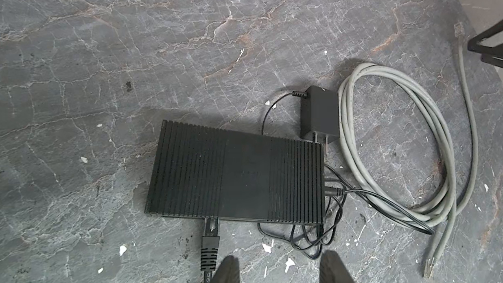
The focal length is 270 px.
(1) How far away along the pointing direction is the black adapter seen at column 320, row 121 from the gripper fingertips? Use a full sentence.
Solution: The black adapter seen at column 320, row 121 lies ahead of the gripper tips, along the gripper axis, by 18.4 cm.
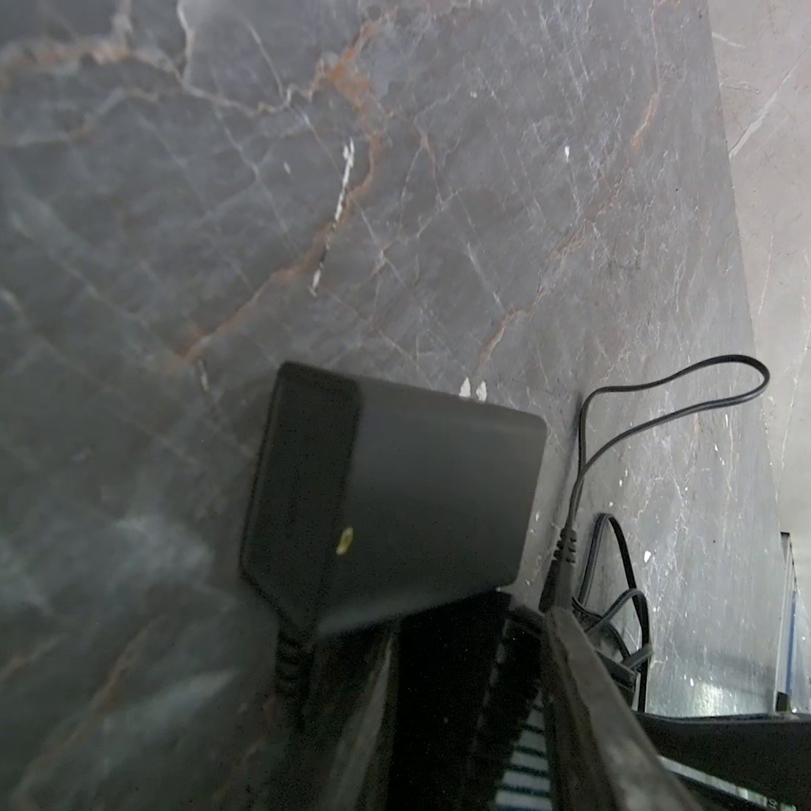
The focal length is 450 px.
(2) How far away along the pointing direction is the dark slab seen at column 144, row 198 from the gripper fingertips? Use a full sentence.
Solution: The dark slab seen at column 144, row 198 lies ahead of the gripper tips, along the gripper axis, by 1.3 cm.
